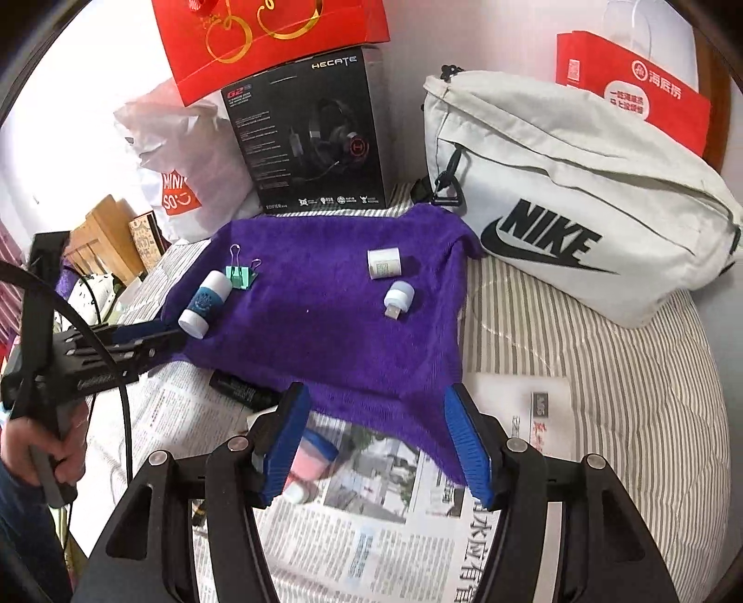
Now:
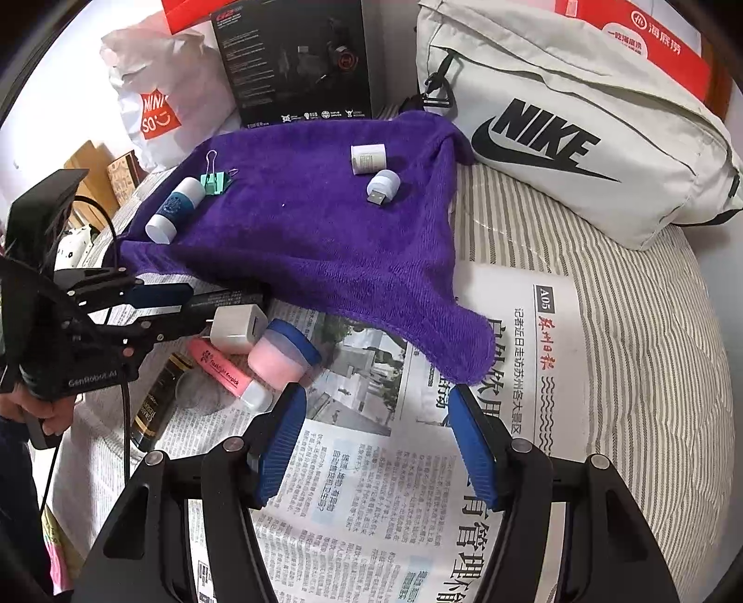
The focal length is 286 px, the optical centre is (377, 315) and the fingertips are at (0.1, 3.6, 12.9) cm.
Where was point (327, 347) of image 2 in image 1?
[354, 454]
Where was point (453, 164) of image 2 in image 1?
[463, 269]
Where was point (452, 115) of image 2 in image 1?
[462, 212]
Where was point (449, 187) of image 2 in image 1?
[459, 296]
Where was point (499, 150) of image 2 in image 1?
[507, 247]
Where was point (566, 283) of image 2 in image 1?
[562, 384]
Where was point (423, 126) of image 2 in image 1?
[434, 224]
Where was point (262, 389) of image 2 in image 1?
[300, 487]
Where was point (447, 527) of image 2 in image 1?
[447, 589]
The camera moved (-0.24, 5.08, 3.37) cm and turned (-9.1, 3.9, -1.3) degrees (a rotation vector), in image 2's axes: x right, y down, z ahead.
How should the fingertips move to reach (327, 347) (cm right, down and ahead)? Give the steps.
Same point in image 1: (354, 454)
Lens distortion: too large to triangulate
Estimated depth ≈ 17.2 cm
Right of the camera = (x − centre x) × depth / focal length = (327 − 377) × 17.2 / 286 = -3.0 cm
Down from the camera = (y − centre y) × depth / focal length = (347 − 315) × 17.2 / 286 = 1.9 cm
From the fingertips = (right, down, depth) − fingertips = (-3.0, 1.9, 17.2) − (0.1, 3.6, 12.9) = (-3.1, -1.7, 4.3) cm
Between the fingers? no
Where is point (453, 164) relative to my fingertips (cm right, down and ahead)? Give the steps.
Same point in image 1: (463, 269)
Lens distortion: too large to triangulate
Estimated depth ≈ 21.3 cm
Right of the camera ≈ 6.5 cm
Down from the camera ≈ -12.9 cm
From the fingertips = (right, down, depth) − fingertips = (6.5, -12.9, 21.3) − (0.1, 3.6, 12.9) = (6.4, -16.5, 8.4) cm
Between the fingers? no
